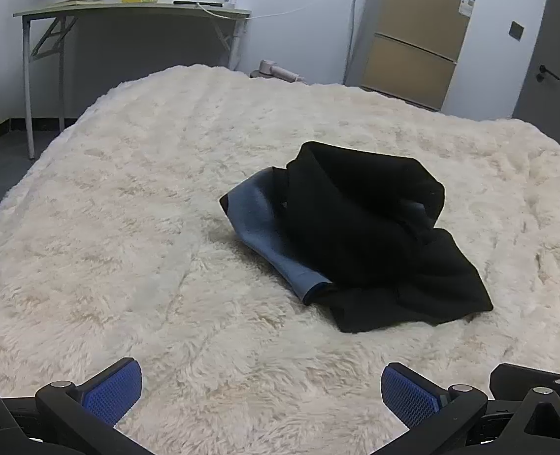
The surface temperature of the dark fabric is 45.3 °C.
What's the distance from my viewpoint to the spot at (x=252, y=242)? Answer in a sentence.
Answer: The distance between the camera and the spot at (x=252, y=242) comes out to 36 centimeters.
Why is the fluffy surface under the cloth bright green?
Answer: It isn't green; it's cream-coloured.
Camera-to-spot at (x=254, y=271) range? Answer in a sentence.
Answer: From the lens, the spot at (x=254, y=271) is about 34 centimeters away.
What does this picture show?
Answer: It shows a rumpled dark piece of fabric on a furry, off-white surface in a room, seen from above a gripper.
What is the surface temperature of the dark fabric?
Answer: 45.3 °C
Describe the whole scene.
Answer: A crumpled black cloth with a blue-grey section lies on a fluffy cream-coloured surface. Parts of a gripper with blue pads show along the bottom edge. Behind the surface are a table on the left, a pale wall and a brown panel.
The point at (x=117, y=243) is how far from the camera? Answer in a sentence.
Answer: The distance from the camera to the point at (x=117, y=243) is 33 centimeters.
